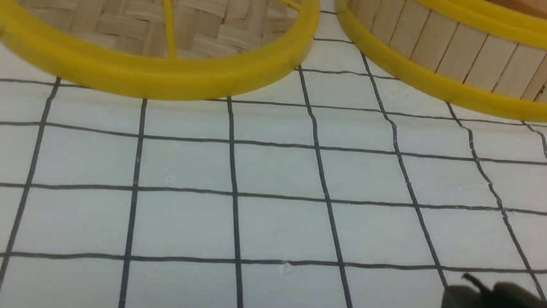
depth of the surface at column 94, row 283
A. 604 mm B. 988 mm C. 369 mm D. 226 mm
=> D
Is the surface at column 274, row 258 more remote from the camera than the surface at column 282, row 10?
A. Yes B. No
=> B
As seen in the photo, which lies farther from the camera: the surface at column 22, row 105 or the surface at column 525, row 90?
A. the surface at column 525, row 90 B. the surface at column 22, row 105
=> A
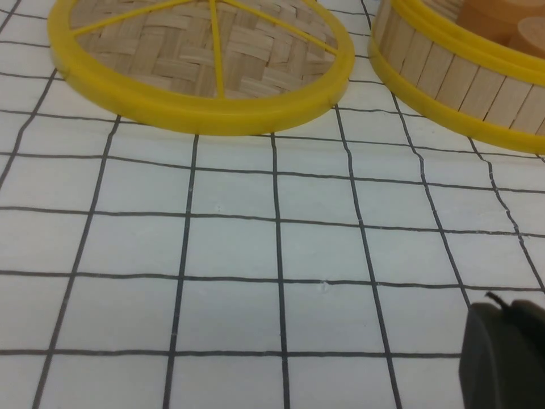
depth of the surface at column 363, row 314
A. 477 mm B. 942 mm C. 1862 mm D. 241 mm
=> D
Is the surface at column 512, row 194 more remote from the camera than the surface at column 297, row 20?
A. Yes B. No
=> B
As seen in the photo, which lies farther from the camera: the surface at column 529, row 371 or the surface at column 180, row 94?
A. the surface at column 180, row 94 B. the surface at column 529, row 371
=> A
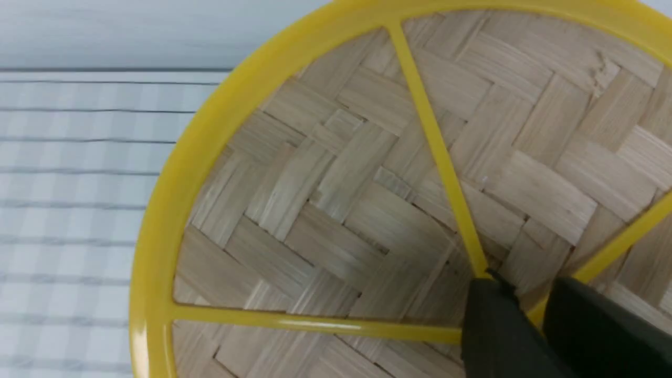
depth of the surface at column 284, row 233
A. 133 mm B. 266 mm
=> A
Is the surface at column 562, row 186 more remote from the camera than the surface at column 15, row 132?
A. Yes B. No
=> B
As seen in the photo, which lies farther from the camera: the surface at column 147, row 42 or the surface at column 364, row 55?
A. the surface at column 147, row 42 B. the surface at column 364, row 55
=> A
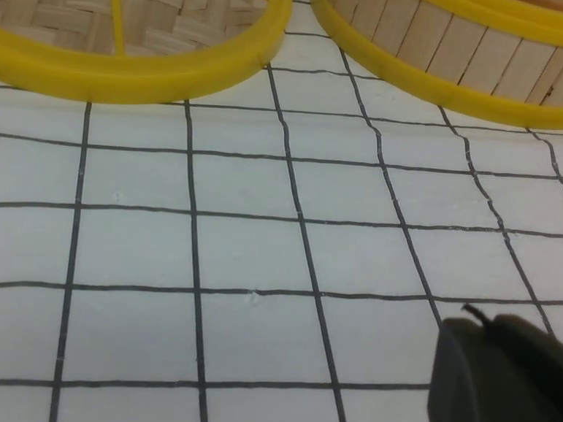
depth of the surface at column 354, row 247
A. 31 mm B. 64 mm C. 135 mm D. 283 mm
=> D
Is the surface at column 136, row 230 more remote from the camera than the surface at column 435, row 229?
A. Yes B. No
=> B
